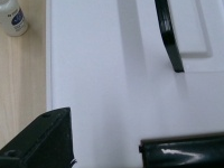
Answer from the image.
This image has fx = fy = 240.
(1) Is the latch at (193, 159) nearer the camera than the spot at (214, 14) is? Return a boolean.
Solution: true
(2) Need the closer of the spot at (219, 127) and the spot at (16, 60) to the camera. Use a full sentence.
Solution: Comparing the spot at (219, 127) with the spot at (16, 60), the nearer to the camera is the spot at (219, 127).
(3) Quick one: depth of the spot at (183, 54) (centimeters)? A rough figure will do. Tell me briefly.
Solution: The depth of the spot at (183, 54) is 17 cm.
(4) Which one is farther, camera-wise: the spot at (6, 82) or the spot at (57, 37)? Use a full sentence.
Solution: Of the spot at (6, 82) and the spot at (57, 37), the camera is farther from the spot at (6, 82).
